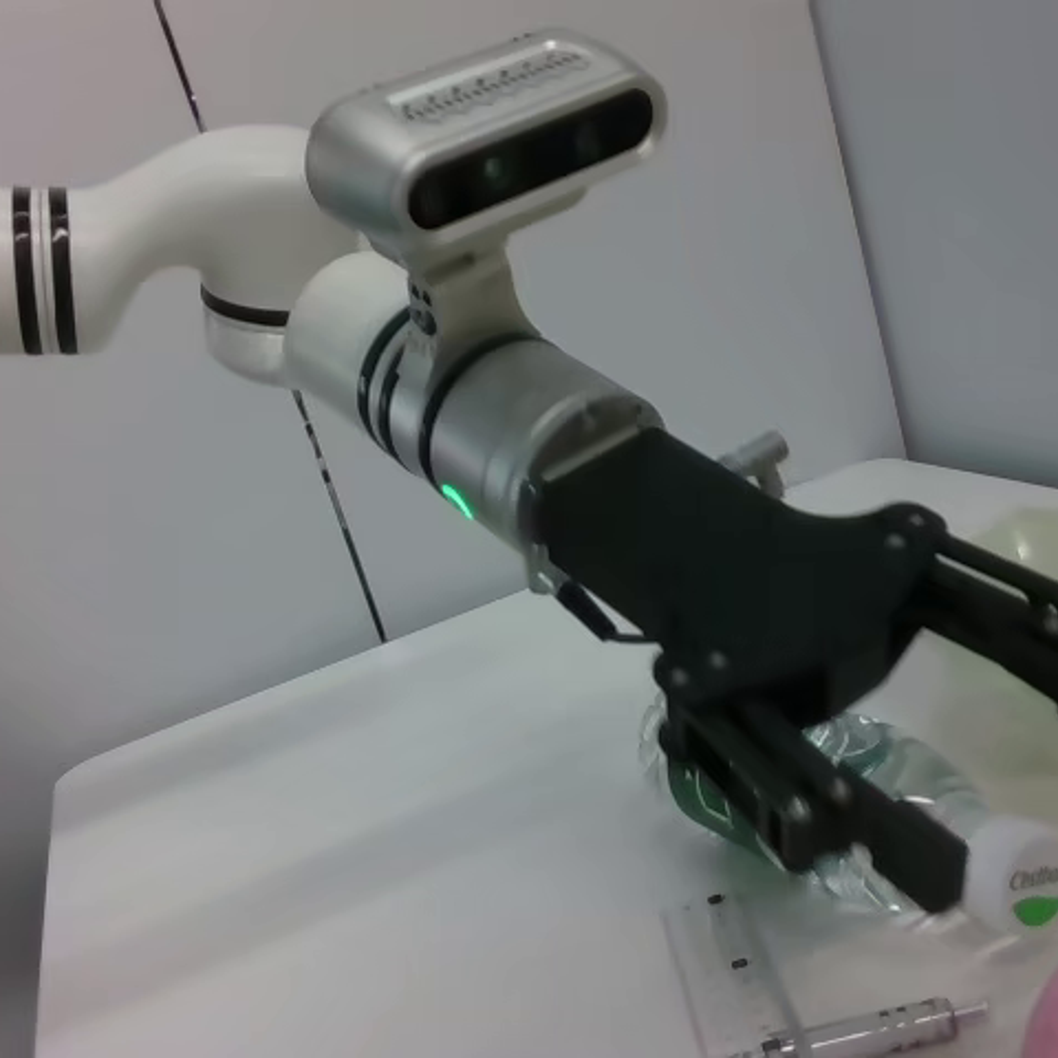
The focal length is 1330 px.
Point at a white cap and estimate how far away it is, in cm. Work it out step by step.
Position in the image: (1019, 887)
Edges: (1014, 934), (1026, 820)
Size in pixels = √((1026 − 1014)² + (934 − 820)²) = 115 px
Real size ≈ 3.2 cm
Distance = focal length × real size ÷ size in pixels = 1330 × 3.2 ÷ 115 = 37.0 cm
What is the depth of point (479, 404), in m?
0.384
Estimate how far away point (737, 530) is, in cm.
33.8
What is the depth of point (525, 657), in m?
0.774
